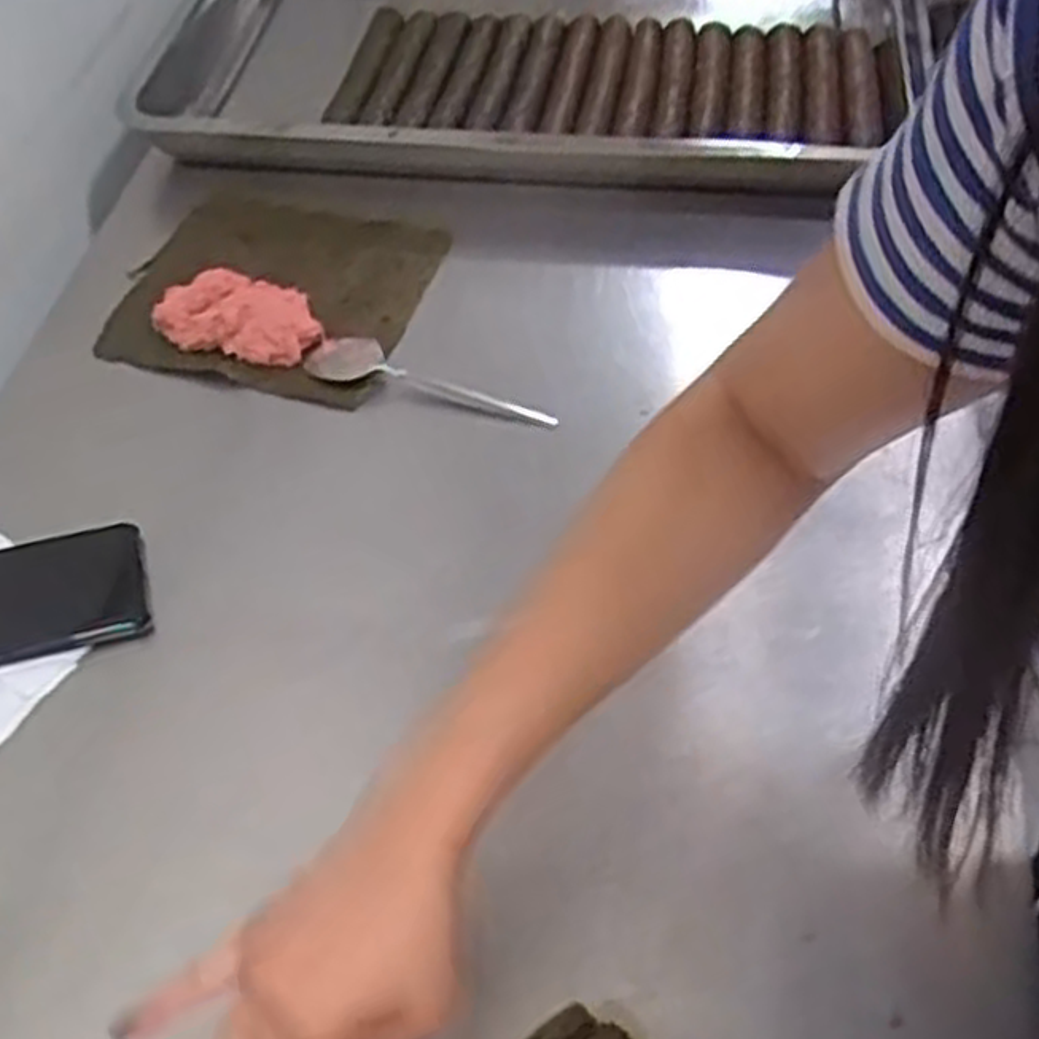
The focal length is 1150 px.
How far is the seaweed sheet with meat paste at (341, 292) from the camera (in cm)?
78.4
